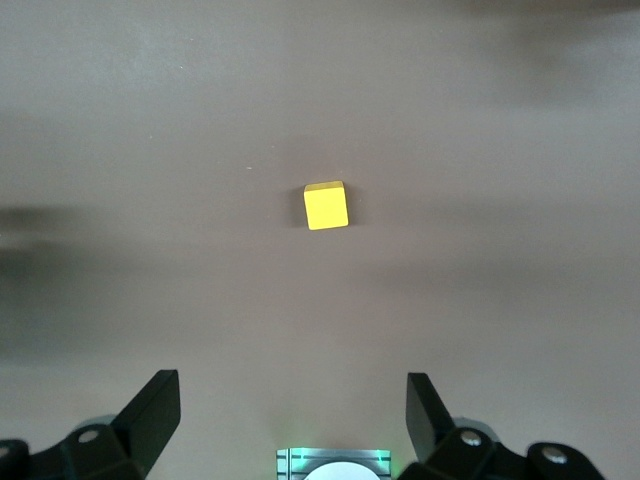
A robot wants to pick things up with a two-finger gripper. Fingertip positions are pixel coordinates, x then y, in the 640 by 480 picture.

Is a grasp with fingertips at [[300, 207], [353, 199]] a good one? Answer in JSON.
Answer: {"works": true}

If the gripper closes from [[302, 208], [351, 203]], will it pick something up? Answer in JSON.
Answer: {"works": true}

